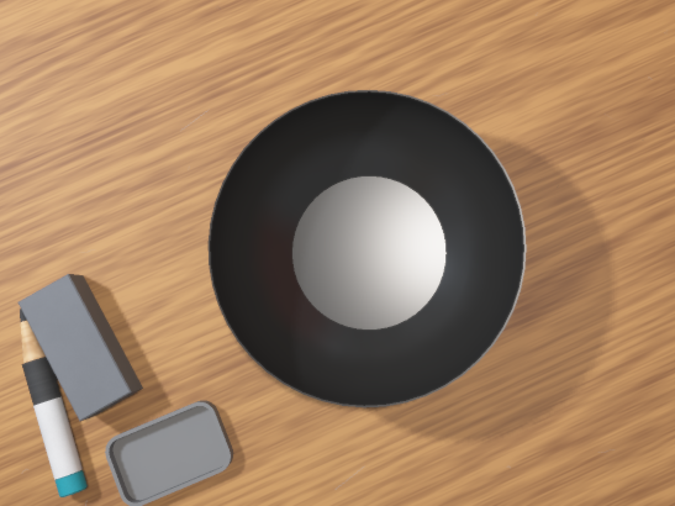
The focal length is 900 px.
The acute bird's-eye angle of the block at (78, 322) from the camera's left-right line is 61 deg.
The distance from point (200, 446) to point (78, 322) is 105 millimeters.
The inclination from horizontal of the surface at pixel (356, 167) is 32 deg.
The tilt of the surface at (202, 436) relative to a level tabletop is 0 deg.
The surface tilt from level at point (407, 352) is 39 deg.
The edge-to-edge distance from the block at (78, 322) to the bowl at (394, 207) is 78 millimeters.
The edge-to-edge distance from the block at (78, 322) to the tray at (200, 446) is 17 millimeters.
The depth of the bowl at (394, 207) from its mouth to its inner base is 59 millimeters.
